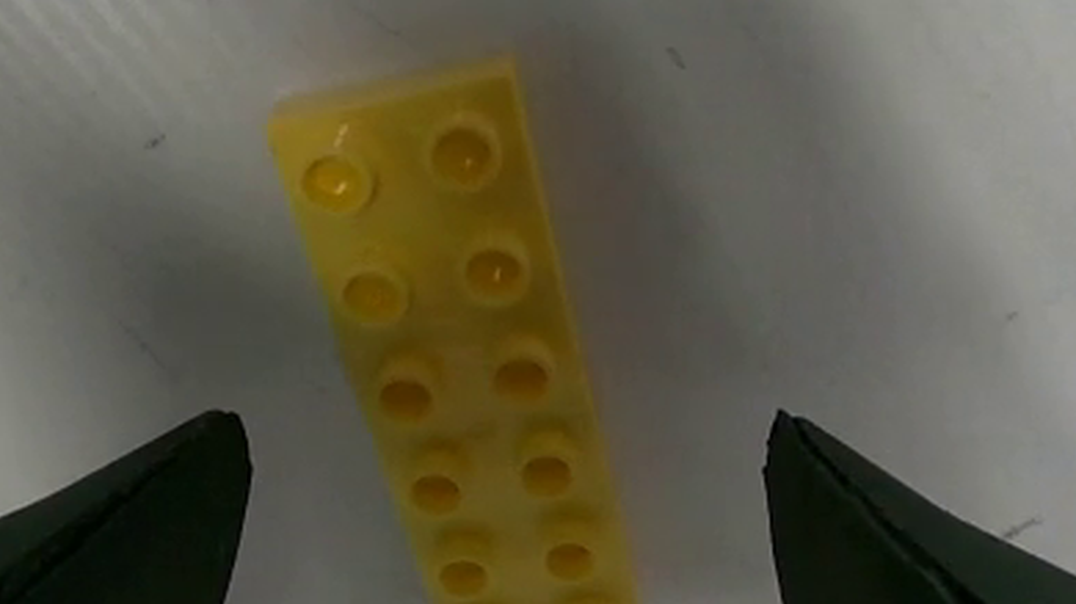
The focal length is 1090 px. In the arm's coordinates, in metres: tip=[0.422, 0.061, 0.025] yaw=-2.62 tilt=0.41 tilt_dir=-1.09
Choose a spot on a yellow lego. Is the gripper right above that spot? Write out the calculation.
Yellow lego: pixel (412, 175)
Where the gripper would land: (504, 429)
Offset right in the picture ≈ -0.011 m
Offset up in the picture ≈ 0.037 m
Picture right, in the arm's axes = (cos(yaw), sin(yaw)) = (cos(-2.62), sin(-2.62)) = (-0.867, -0.498)
Picture up, in the arm's axes = (-sin(yaw), cos(yaw)) = (0.498, -0.867)
Move = offset right × picture right + offset up × picture up = -0.011 × (-0.867, -0.498) + 0.037 × (0.498, -0.867) = (0.028, -0.027) m
Goal = tip + move = (0.422, 0.061) + (0.028, -0.027) = (0.450, 0.034) m
Distance to move = √(0.028² + (-0.027)²) = 0.039 m
Lined up (within 0.02 m)? 0.039 ≥ 0.02, so no
